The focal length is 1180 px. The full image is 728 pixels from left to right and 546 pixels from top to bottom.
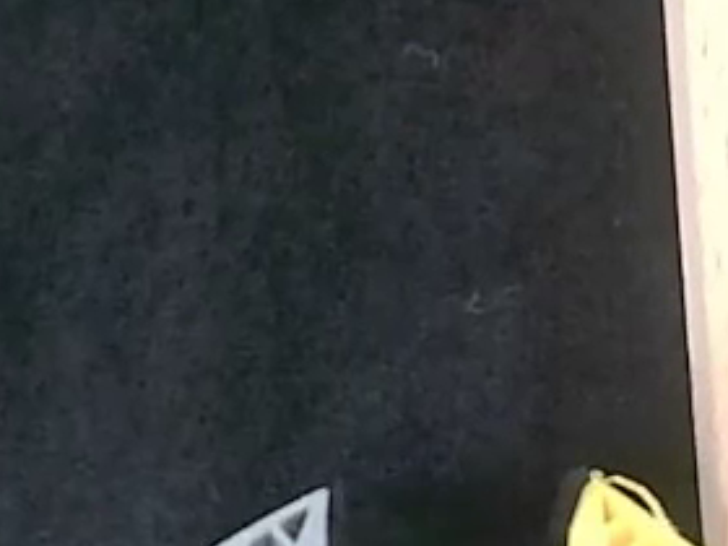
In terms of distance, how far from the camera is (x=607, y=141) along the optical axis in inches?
5.70

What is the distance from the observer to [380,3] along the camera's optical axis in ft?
0.486

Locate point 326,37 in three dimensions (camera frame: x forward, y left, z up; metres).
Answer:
(0.148, 0.005, 0.029)

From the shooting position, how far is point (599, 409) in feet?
0.458

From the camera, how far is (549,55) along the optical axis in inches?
5.77

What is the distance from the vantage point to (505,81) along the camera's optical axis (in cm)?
14.6

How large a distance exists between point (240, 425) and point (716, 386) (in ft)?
0.185

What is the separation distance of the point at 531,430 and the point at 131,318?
5.0cm

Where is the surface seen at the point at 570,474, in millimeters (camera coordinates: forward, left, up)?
(138, -24, -24)

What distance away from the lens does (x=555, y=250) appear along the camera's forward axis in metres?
0.143

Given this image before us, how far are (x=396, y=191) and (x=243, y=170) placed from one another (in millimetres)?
19

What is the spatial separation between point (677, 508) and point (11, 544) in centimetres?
7.9

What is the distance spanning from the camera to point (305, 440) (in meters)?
0.140

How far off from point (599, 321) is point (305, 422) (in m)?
0.037

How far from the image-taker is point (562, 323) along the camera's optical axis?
14.2 centimetres

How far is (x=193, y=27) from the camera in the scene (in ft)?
0.488

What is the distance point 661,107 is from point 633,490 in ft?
0.153

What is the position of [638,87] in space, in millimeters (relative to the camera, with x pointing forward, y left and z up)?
(145, -34, 23)
